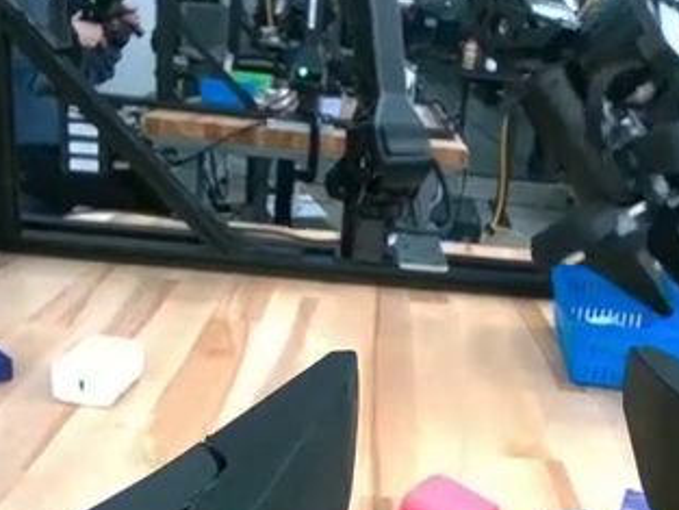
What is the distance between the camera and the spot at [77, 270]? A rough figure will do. The camera is 0.71 m from the spot at [77, 270].
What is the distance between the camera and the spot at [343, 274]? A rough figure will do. The camera is 0.72 m from the spot at [343, 274].
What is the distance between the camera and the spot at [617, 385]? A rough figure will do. The camera is 0.52 m from the spot at [617, 385].
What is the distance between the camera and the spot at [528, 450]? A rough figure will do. The camera is 0.44 m from the spot at [528, 450].
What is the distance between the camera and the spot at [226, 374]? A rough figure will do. The camera is 0.52 m from the spot at [226, 374].
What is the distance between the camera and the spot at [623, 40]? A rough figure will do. The camera is 0.47 m from the spot at [623, 40].
